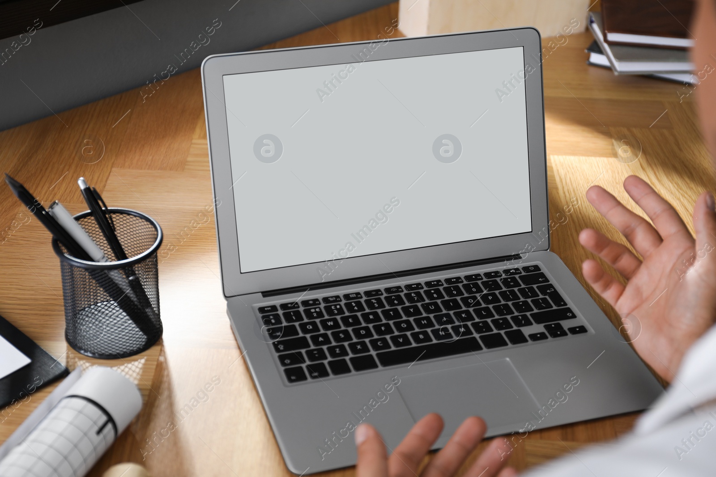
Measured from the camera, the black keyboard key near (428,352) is 83 cm away.
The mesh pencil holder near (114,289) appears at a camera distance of 80 cm.
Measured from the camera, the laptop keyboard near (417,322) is 85 cm away.
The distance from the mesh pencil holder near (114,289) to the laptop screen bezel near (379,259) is 25 cm.
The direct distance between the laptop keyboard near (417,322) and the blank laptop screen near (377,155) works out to 16 cm.
